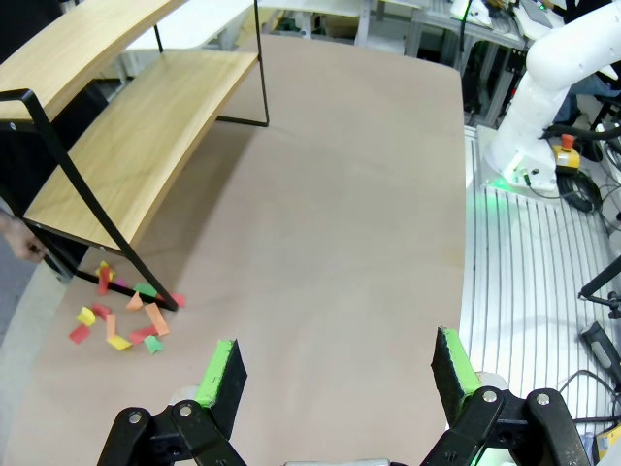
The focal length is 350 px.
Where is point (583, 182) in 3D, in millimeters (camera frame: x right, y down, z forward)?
(783, -165, 801)

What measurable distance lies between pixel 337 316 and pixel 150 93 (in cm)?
44.3

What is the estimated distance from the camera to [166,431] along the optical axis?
0.09 metres

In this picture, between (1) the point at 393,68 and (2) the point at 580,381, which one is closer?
(2) the point at 580,381

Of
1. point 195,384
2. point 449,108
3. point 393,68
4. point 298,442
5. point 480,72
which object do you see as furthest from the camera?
point 480,72

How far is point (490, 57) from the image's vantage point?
1945 mm

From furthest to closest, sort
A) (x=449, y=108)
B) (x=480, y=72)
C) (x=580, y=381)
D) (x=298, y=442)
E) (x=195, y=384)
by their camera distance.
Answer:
(x=480, y=72), (x=449, y=108), (x=580, y=381), (x=195, y=384), (x=298, y=442)

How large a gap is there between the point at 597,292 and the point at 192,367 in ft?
2.82

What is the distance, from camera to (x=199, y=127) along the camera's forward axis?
1.413 feet

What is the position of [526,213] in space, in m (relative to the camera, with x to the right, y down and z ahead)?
(0.524, -0.063, 0.758)

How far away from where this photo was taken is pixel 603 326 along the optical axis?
588 mm

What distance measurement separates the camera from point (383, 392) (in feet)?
1.36

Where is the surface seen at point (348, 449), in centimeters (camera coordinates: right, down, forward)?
(4.3, 25.5, 37.5)

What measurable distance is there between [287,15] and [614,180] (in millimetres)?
2355

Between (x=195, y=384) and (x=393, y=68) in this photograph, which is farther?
(x=393, y=68)

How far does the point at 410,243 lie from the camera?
21.03 inches

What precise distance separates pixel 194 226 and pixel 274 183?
0.504 feet

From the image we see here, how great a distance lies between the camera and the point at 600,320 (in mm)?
597

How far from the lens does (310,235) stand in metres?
0.54

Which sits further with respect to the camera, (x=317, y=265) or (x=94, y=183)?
(x=317, y=265)

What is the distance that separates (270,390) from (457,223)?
393 millimetres

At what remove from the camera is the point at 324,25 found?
2.36 meters

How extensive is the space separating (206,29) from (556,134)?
1050 mm
